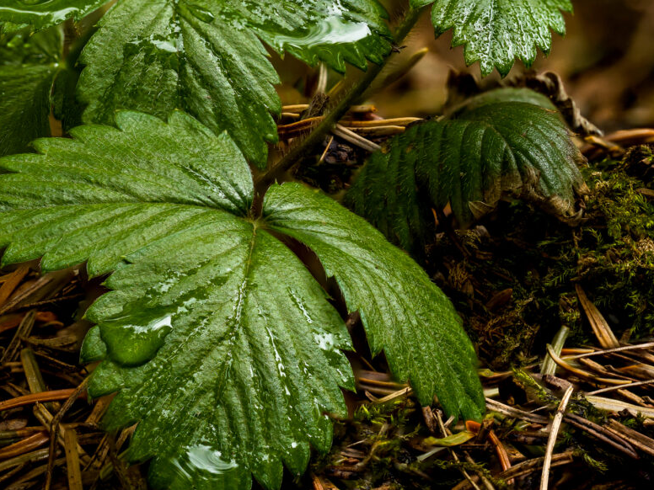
Operator: Distance of the dew drop at pixel (136,332) relative to the green leaf at pixel (210,301)?
Robot: 0.008m.
Operator: Distance of the plant stem at pixel (331,114) relative to pixel (477,162)?
Robot: 0.021m.
Operator: Distance of pixel (532,271) relative to pixel (576,450)?
Robot: 0.029m.
Operator: Please tell me the depth of the plant stem at pixel (331,114) as seen from the camera.
Robot: 0.107m.
